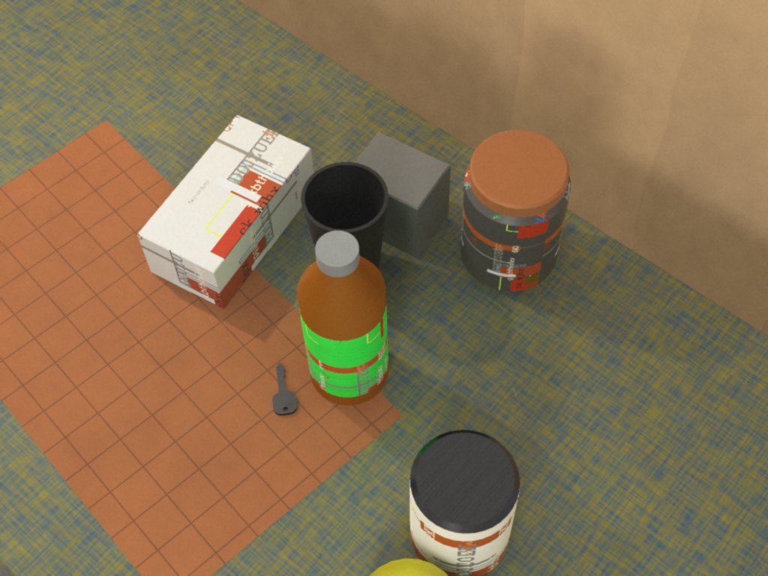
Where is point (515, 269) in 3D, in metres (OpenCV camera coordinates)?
(0.108, -0.015, 0.923)

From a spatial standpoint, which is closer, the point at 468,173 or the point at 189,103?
the point at 468,173

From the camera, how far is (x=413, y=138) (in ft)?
3.439

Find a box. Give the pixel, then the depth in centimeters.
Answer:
(227,211), 93.5 centimeters

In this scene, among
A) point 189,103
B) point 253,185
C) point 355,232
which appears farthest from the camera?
point 189,103

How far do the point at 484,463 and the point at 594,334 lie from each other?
22.1 cm

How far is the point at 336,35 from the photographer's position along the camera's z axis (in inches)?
55.53

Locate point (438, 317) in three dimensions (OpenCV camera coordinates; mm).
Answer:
(46, 25, 946)

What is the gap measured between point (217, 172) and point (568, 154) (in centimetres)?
45.7

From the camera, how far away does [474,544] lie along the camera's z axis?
757 millimetres

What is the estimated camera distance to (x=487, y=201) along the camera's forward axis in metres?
0.865

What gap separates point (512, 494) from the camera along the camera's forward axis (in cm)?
74.7

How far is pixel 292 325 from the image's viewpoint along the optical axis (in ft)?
3.101

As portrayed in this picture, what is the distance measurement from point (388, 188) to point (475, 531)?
312mm

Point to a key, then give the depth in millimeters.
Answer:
(283, 395), 907 millimeters

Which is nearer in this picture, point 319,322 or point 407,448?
point 319,322

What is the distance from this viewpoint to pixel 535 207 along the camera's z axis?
2.811ft

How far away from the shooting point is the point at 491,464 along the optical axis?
0.758m

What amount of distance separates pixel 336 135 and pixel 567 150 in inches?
12.42
